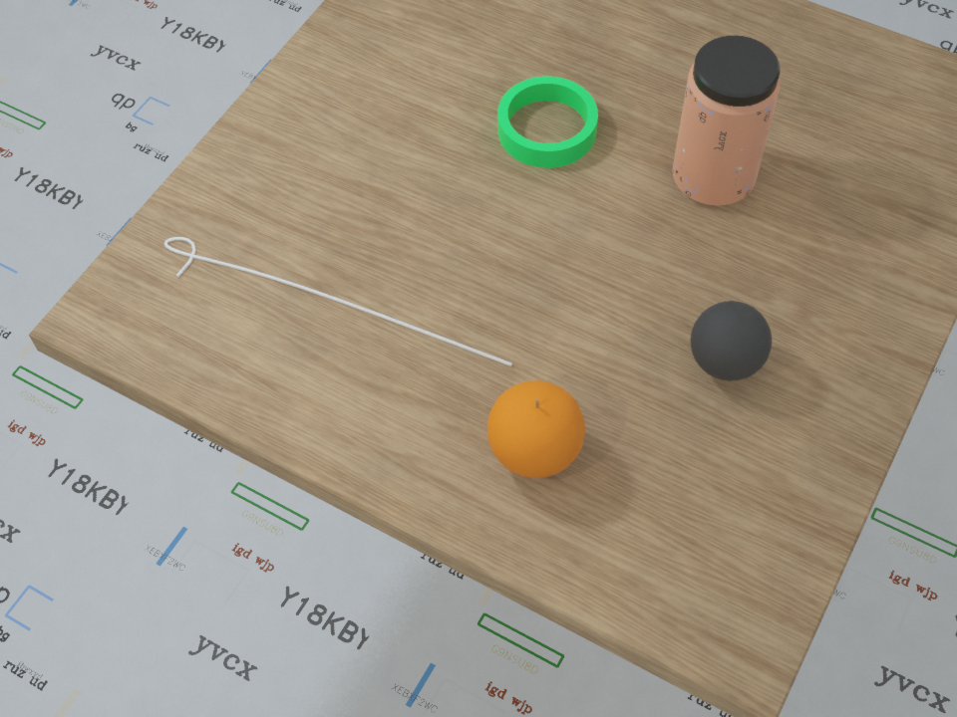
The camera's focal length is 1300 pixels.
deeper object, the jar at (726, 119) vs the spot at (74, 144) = spot at (74, 144)
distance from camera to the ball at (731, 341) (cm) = 105
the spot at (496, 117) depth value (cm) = 126
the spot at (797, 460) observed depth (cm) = 106
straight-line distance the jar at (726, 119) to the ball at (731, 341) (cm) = 19
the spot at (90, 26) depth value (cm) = 231
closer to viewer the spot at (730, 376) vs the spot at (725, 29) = spot at (730, 376)
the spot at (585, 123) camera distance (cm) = 123
